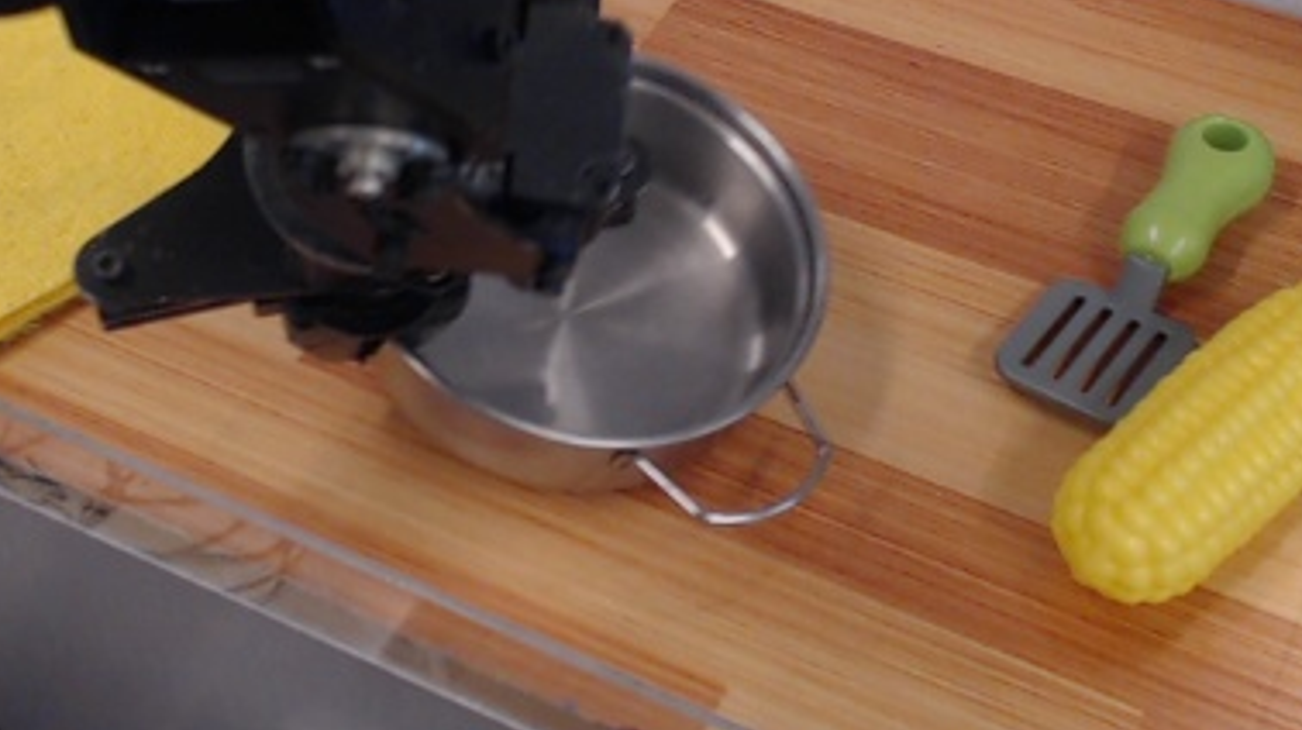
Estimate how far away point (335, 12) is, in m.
0.220
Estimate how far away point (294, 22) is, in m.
0.228
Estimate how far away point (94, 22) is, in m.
0.231
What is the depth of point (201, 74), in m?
0.237
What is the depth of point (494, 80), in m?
0.253
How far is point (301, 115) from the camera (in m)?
0.250
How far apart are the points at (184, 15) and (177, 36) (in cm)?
0.2
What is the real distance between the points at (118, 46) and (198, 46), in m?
0.010
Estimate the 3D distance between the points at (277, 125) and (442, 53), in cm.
2.7
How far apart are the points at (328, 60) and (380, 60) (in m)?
0.006
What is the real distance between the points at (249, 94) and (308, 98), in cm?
0.7
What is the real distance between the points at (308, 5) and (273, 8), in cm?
0.4
